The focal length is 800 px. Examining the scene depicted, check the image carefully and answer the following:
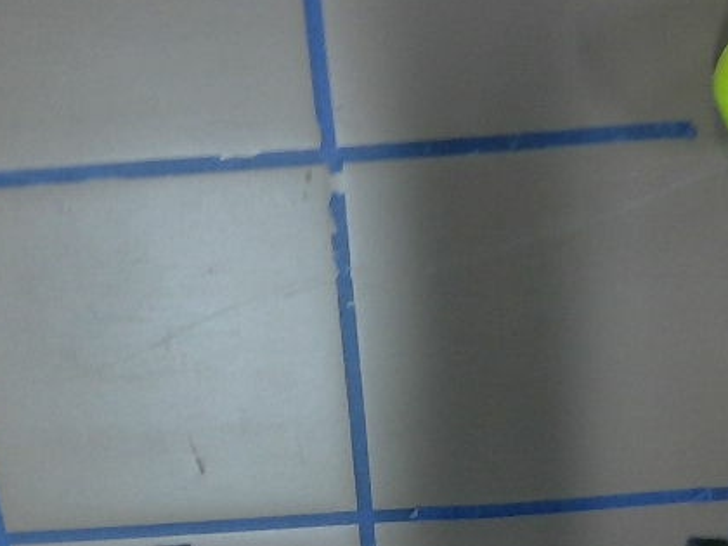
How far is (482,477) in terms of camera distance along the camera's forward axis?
0.511 meters

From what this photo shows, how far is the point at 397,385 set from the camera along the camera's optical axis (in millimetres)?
495

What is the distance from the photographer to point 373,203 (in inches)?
18.29

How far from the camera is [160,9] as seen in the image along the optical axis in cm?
43.8

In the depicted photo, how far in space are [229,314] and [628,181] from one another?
246 millimetres

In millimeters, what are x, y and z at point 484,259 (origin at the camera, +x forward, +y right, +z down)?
(473, 71, -8)

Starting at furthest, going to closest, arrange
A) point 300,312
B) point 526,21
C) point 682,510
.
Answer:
point 682,510, point 300,312, point 526,21

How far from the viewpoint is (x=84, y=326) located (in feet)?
1.600

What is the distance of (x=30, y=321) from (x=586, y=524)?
0.372m

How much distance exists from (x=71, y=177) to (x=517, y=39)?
0.863 ft

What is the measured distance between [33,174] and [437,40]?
242mm

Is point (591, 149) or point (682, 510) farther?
point (682, 510)

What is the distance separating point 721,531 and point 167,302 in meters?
0.383

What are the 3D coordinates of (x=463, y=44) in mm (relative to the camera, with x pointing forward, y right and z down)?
(441, 55, -126)

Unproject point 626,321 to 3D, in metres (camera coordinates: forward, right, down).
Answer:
(0.482, 0.158, 0.029)

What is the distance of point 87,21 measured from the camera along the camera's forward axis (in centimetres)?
44.0

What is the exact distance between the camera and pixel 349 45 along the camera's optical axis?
17.38 inches

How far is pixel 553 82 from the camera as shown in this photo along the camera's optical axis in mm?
445

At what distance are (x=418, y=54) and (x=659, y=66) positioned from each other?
133mm

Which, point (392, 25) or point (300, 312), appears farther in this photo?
point (300, 312)

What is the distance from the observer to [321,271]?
0.476 metres

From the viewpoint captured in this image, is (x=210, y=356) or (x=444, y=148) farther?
(x=210, y=356)

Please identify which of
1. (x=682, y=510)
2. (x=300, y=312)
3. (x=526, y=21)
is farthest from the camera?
(x=682, y=510)
